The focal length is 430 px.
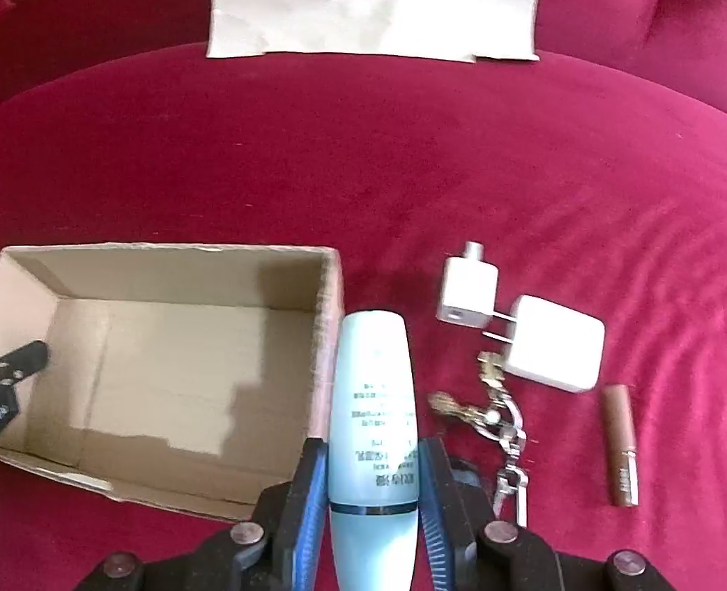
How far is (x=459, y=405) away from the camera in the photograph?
21.9 cm

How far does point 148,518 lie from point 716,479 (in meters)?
0.372

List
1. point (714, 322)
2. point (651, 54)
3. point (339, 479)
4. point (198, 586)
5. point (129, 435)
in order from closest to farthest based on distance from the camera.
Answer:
1. point (198, 586)
2. point (339, 479)
3. point (129, 435)
4. point (714, 322)
5. point (651, 54)

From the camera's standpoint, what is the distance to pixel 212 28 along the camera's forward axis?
0.336m

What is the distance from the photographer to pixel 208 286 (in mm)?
219

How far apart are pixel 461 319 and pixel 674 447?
0.559 ft

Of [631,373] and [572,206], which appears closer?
[631,373]

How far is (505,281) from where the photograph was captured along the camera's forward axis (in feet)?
0.831

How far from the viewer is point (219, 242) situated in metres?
0.264

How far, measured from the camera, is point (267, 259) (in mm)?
191

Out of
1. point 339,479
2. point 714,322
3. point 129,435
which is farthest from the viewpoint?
point 714,322

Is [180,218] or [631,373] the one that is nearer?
[631,373]

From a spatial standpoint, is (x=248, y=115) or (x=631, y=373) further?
(x=248, y=115)

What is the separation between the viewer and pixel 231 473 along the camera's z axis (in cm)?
20.5

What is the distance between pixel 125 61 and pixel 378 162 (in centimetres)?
32.4

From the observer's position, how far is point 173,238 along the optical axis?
266 mm

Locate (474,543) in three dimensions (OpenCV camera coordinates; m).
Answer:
(0.020, 0.044, 0.066)

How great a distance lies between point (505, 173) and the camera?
0.936ft

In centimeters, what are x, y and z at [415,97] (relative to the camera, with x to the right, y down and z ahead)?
(4.0, -15.9, 31.6)

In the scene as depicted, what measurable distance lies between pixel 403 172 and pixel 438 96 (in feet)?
0.294

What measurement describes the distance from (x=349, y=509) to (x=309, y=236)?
18.9 cm

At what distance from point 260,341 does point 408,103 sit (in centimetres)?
21.4

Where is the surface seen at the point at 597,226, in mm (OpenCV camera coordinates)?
(165, -53, 270)
